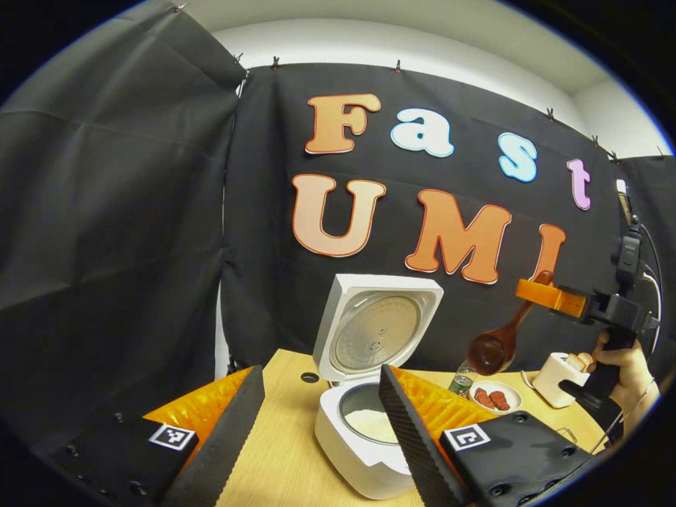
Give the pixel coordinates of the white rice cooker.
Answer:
(360,462)

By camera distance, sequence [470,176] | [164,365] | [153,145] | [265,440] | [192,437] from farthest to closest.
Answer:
[470,176] > [164,365] > [153,145] > [265,440] > [192,437]

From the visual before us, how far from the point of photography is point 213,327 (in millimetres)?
888

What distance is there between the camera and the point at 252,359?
0.969 metres

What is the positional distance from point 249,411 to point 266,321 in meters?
0.929

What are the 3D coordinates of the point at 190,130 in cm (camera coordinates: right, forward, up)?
(-46.3, 62.8, 46.7)

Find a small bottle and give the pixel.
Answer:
(462, 381)

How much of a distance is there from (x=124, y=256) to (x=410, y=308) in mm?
666

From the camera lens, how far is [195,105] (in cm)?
61.3

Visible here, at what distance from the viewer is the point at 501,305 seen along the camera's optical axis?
78.5cm

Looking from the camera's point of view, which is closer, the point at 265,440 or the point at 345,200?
the point at 265,440

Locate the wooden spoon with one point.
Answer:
(496, 346)

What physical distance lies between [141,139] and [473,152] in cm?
105.4

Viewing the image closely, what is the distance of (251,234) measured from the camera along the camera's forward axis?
897mm

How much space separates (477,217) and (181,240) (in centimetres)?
97.8

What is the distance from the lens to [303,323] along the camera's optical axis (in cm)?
92.6

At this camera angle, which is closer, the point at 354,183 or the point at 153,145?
the point at 153,145

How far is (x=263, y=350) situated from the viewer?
98.7 centimetres

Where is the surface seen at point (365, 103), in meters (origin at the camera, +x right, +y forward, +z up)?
(0.116, 0.807, 0.654)

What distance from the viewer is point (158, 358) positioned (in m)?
0.566

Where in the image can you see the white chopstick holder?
(561, 371)
